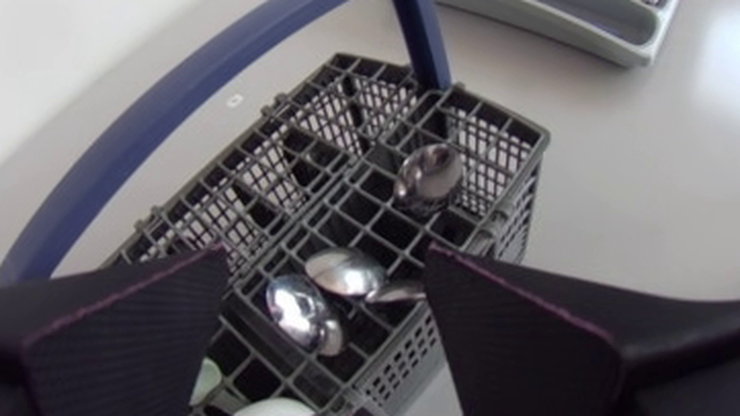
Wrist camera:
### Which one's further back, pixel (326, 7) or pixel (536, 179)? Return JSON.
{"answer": "pixel (536, 179)"}

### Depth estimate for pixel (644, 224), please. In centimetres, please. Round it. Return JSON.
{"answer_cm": 30}

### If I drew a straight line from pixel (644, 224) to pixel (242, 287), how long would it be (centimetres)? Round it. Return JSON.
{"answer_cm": 28}

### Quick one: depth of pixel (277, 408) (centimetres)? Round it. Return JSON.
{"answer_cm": 14}

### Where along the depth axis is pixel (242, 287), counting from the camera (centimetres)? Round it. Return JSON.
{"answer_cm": 20}

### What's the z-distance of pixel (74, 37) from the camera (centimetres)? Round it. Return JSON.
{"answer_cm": 53}

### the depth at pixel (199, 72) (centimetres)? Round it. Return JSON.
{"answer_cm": 13}

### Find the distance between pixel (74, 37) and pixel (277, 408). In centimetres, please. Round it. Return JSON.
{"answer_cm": 63}

